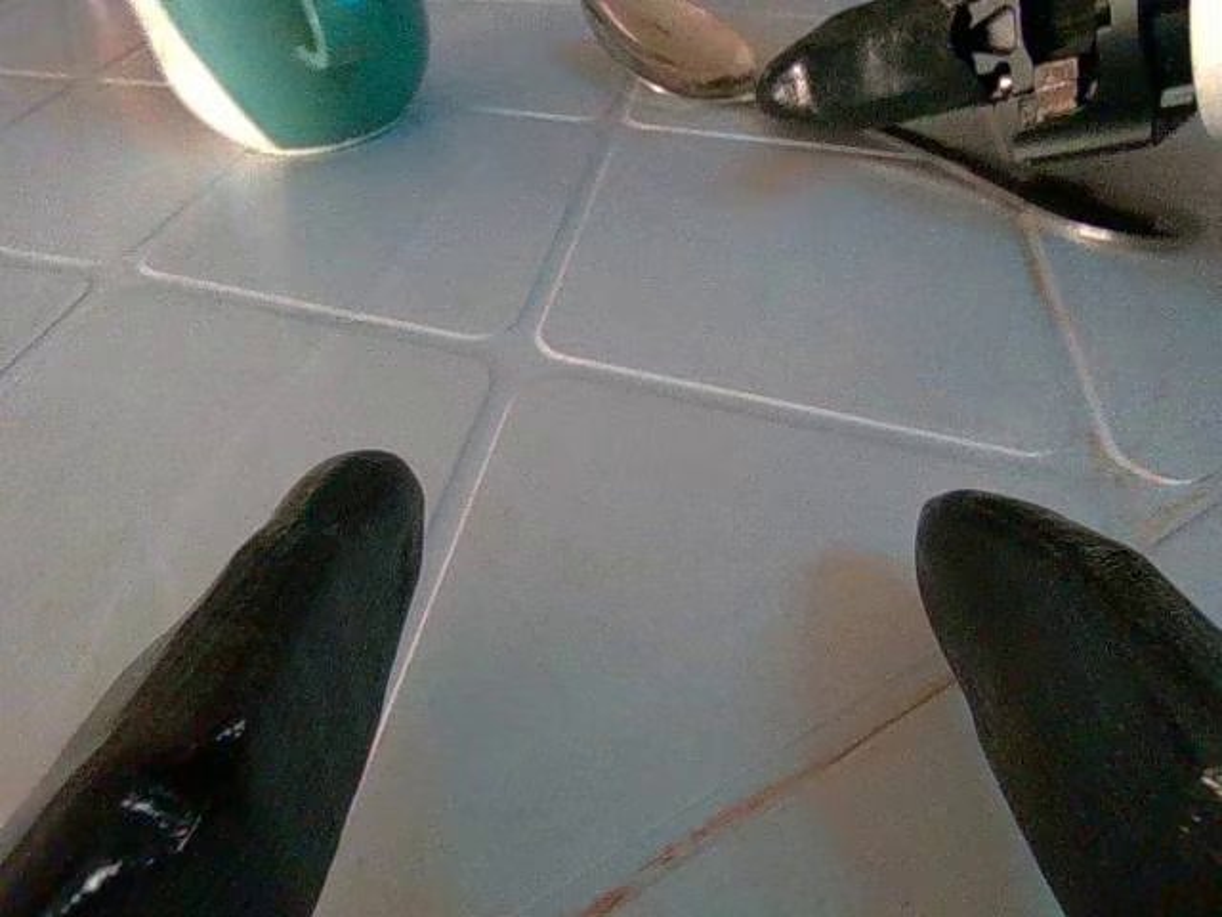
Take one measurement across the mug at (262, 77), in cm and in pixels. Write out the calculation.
Real size ~ 6.9 cm
Edge pixels: (167, 77), (421, 77)
Apparent size = 421 - 167 = 254 px
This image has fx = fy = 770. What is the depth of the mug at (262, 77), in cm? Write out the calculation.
Distance = focal length * real size / apparent size = 770 * 6.9 / 254 = 20.9 cm
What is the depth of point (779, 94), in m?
0.20
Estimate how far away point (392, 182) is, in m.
0.21
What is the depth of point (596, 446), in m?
0.14
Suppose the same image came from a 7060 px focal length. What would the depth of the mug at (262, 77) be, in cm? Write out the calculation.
Distance = focal length * real size / apparent size = 7060 * 6.9 / 254 = 191.8 cm
